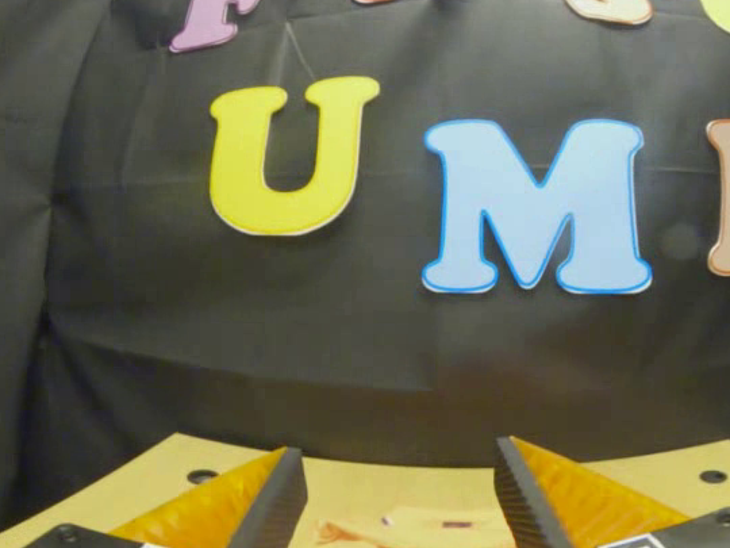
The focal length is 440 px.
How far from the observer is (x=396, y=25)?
79.4cm

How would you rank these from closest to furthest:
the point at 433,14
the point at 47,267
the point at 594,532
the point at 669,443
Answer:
the point at 594,532 < the point at 669,443 < the point at 433,14 < the point at 47,267

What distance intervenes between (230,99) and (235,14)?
0.336m

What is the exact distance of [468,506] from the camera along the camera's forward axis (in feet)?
1.877

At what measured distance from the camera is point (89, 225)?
0.895m

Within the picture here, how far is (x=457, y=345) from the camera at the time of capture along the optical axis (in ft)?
2.373

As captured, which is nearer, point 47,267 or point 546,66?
point 546,66

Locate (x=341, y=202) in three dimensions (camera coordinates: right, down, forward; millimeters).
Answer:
(-45, -151, 792)

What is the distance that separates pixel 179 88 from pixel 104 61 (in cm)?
37.0

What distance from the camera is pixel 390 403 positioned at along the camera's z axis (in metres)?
0.733

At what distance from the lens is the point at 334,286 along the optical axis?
0.770 m

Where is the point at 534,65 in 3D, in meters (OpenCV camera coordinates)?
(0.330, -0.468, 0.715)

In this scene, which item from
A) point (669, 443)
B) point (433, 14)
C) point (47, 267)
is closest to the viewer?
point (669, 443)

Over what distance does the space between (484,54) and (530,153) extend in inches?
10.09

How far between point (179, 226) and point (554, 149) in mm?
764

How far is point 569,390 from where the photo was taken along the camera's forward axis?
0.689 m

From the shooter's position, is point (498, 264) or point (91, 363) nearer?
point (498, 264)

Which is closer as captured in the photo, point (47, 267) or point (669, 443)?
point (669, 443)

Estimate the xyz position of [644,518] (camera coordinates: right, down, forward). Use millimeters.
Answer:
(71, 75, 78)

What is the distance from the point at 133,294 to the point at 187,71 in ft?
2.028

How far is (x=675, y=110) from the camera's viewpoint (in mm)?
655

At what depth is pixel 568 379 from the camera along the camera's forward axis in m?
0.691

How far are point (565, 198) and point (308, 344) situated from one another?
1.795 feet
